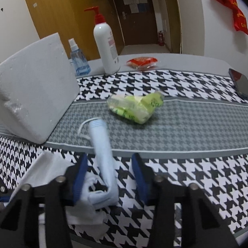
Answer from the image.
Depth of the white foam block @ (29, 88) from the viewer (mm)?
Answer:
Estimated at 160 mm.
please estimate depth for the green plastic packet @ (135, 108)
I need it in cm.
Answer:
It's roughly 16.8 cm from the lens.
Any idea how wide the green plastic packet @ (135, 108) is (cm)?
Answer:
Best guess: 4.0 cm.
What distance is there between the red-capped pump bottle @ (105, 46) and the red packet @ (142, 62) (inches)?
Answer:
Somewhere around 4.1 in.
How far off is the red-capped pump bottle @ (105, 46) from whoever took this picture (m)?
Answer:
The depth is 0.259 m.
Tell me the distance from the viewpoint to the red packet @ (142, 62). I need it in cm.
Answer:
That's 28.7 cm.
